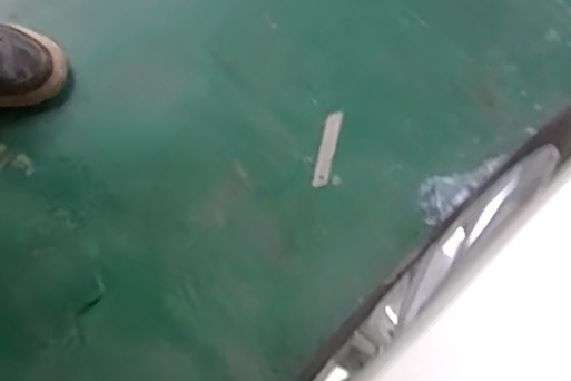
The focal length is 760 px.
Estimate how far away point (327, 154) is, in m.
1.00
